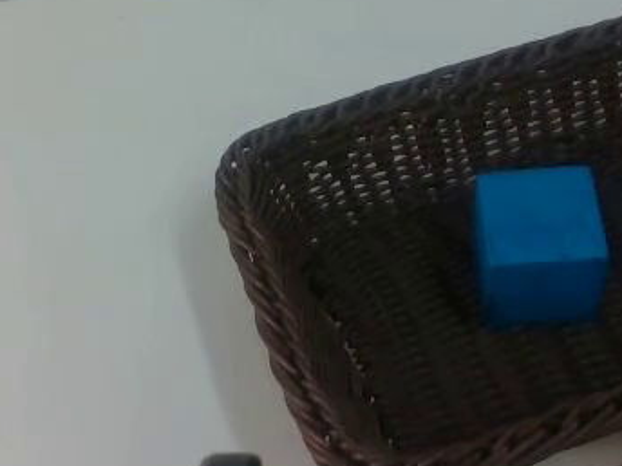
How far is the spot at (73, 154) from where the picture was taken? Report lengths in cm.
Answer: 60.3 cm from the camera.
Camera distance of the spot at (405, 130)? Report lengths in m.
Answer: Roughly 0.524 m.
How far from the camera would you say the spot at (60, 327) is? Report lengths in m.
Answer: The spot at (60, 327) sits about 0.537 m away.
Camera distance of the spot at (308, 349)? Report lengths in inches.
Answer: It's about 17.6 in away.
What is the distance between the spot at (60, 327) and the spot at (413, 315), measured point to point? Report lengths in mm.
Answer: I get 171 mm.
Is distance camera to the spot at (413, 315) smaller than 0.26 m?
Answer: no
